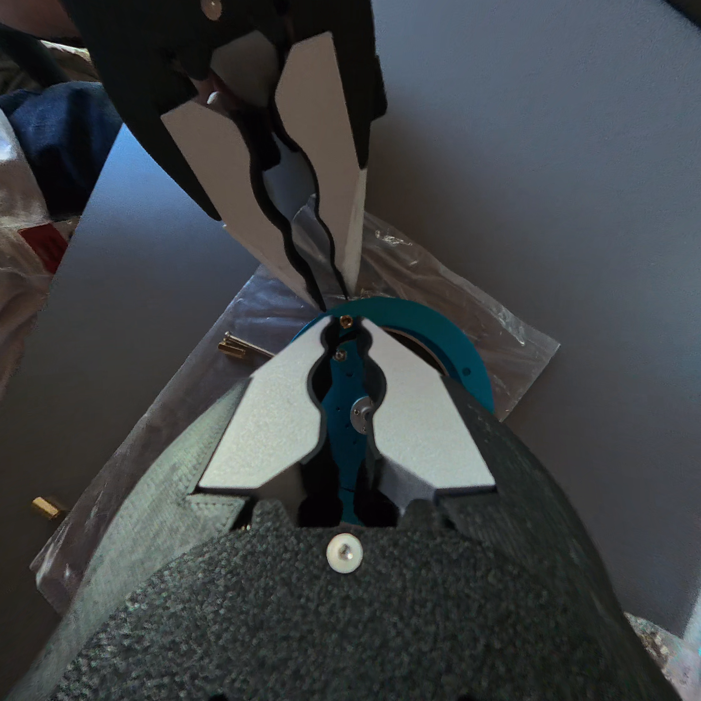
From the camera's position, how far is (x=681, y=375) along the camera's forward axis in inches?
7.09

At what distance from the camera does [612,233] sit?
0.597 feet

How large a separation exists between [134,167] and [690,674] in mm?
449

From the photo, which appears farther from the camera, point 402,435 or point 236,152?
point 236,152

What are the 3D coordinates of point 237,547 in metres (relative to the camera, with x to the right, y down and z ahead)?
(-0.019, 0.034, 0.050)

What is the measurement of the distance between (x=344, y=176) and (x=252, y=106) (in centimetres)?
5.3

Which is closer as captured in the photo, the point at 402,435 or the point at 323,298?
the point at 402,435

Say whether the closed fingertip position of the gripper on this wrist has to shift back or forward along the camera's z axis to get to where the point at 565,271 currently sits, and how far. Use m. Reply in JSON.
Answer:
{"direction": "forward", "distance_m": 0.030}

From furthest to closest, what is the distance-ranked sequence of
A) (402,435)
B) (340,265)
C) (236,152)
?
(340,265)
(236,152)
(402,435)

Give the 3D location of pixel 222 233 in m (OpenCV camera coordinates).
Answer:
(-0.080, -0.073, 0.183)

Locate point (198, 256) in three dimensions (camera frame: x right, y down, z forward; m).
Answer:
(-0.095, -0.059, 0.183)

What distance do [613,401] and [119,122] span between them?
0.54 meters

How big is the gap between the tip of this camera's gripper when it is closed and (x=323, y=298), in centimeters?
3.8

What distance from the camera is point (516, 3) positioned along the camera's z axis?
0.602 feet

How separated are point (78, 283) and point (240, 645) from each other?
0.23m

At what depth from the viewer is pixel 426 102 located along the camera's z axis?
0.602 ft

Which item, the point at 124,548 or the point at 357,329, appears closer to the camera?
the point at 124,548

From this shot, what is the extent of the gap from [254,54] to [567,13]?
0.21 m

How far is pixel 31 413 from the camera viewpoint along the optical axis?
182 mm

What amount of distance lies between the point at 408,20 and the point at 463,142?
0.08 metres

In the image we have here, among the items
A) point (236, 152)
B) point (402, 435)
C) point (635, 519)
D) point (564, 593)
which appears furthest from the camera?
point (635, 519)

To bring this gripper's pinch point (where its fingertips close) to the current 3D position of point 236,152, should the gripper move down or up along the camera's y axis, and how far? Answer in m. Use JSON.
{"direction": "up", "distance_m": 0.062}

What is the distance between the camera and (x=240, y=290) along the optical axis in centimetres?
18.3

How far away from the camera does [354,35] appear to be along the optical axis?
0.10 meters

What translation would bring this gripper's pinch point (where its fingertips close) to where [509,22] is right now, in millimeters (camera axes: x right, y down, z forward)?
(100, -190, 31)

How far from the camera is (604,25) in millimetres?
183

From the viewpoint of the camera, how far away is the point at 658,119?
0.18 meters
